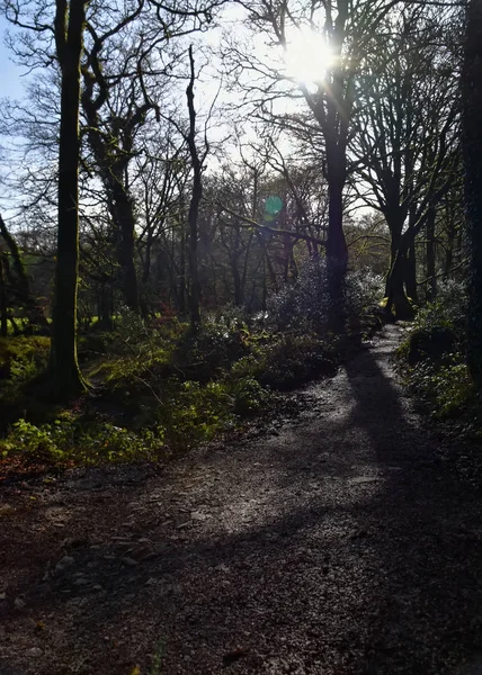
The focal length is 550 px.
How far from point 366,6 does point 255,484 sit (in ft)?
39.9

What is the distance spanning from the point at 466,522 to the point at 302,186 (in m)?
33.5

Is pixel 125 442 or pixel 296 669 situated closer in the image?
pixel 296 669

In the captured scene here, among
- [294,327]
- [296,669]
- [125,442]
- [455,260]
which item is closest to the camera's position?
[296,669]

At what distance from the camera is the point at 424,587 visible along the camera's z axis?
325 centimetres

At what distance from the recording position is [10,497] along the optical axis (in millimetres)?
5676

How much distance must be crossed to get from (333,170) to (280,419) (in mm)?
12209

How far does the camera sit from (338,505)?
15.7ft

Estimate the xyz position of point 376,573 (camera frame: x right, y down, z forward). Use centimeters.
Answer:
(85, 148, 347)

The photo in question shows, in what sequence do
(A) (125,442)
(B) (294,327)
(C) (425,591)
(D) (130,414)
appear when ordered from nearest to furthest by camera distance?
(C) (425,591), (A) (125,442), (D) (130,414), (B) (294,327)

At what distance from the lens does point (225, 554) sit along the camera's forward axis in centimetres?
406

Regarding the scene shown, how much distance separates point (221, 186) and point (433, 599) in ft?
118

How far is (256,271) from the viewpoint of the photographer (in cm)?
4609

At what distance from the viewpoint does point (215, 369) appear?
41.5 feet

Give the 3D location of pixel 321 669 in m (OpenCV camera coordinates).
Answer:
(0.38, 1.59, 2.63)

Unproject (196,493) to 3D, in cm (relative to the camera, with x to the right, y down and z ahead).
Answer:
(-46, 161, 571)

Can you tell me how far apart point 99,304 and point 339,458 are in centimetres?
3448

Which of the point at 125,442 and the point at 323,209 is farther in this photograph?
the point at 323,209

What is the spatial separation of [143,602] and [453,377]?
242 inches

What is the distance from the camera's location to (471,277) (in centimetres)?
779

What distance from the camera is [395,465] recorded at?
5820 mm

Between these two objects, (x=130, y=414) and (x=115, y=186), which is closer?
(x=130, y=414)

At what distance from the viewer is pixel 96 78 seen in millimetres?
16094
